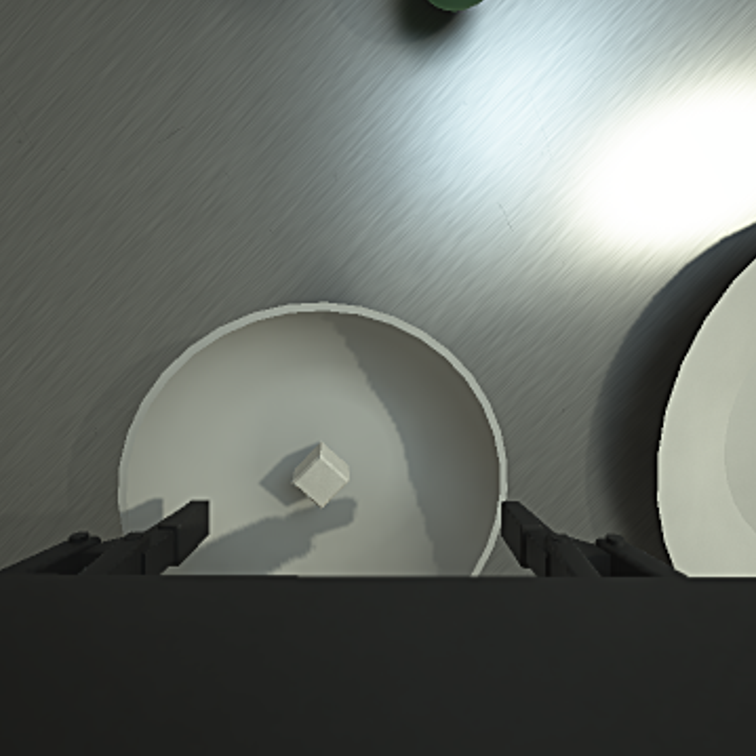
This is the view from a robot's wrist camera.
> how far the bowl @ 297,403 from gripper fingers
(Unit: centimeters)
6.3
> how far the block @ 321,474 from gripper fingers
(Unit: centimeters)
3.5
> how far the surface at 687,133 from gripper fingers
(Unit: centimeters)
22.9
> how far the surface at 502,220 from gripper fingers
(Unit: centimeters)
14.4
